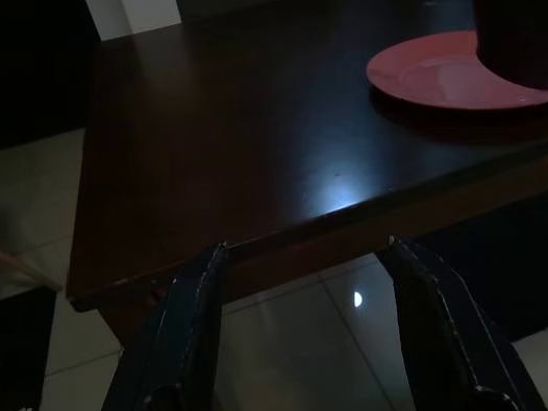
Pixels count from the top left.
- Range to pixel (123,306)?
[A] 14 centimetres
[B] 3 centimetres
[C] 30 centimetres
[D] 6 centimetres
- [C] 30 centimetres
- which is deeper pixel (144,343) or pixel (456,149)
[A] pixel (456,149)
[B] pixel (144,343)
- [A] pixel (456,149)
- what is distance of pixel (157,240) to the camera
[A] 66 centimetres
[B] 31 centimetres
[C] 15 centimetres
- [B] 31 centimetres
- Which is nearer in depth, pixel (174,331) or pixel (218,17)?
[A] pixel (174,331)
[B] pixel (218,17)
- [A] pixel (174,331)
- Distance of pixel (464,188) from the lens?
[A] 33 centimetres
[B] 59 centimetres
- [A] 33 centimetres
- how far apart pixel (123,306) and pixel (144,343)
[A] 52 centimetres
[B] 24 centimetres
[C] 236 centimetres
[D] 111 centimetres
- [B] 24 centimetres
